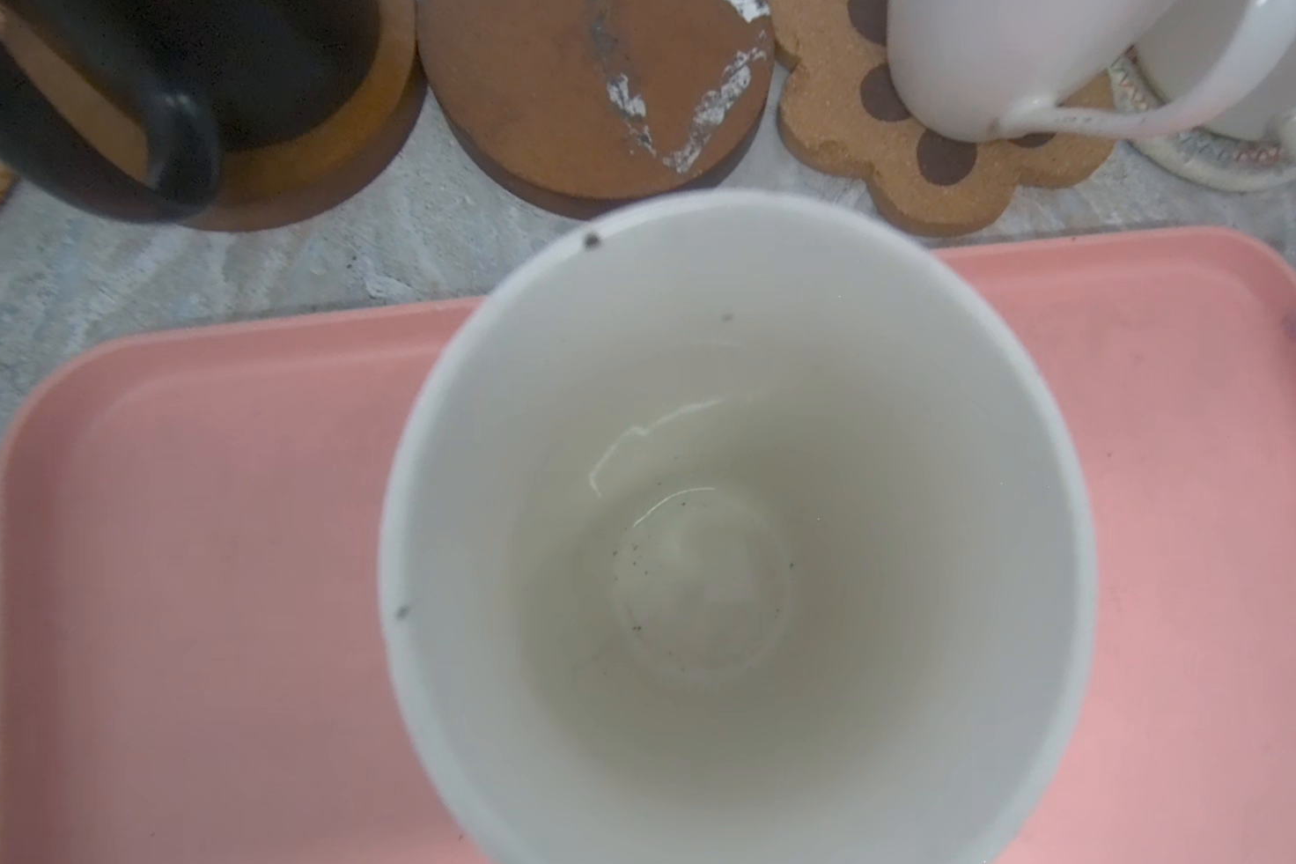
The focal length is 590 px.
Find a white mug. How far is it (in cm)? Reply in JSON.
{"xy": [738, 586], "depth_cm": 16.3}
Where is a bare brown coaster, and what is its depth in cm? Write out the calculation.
Location: (597, 71)
Edges: (433, 90), (768, 90)
Span in pixels = 768 - 433 = 335 px
Actual span ~ 10.1 cm
Depth = focal length * actual span / span in pixels = 590 * 10.1 / 335 = 17.8 cm
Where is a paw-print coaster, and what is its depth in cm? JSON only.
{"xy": [943, 186], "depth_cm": 19.6}
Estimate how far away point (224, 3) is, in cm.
13.7
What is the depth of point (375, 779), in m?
0.15
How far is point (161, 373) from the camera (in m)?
0.16
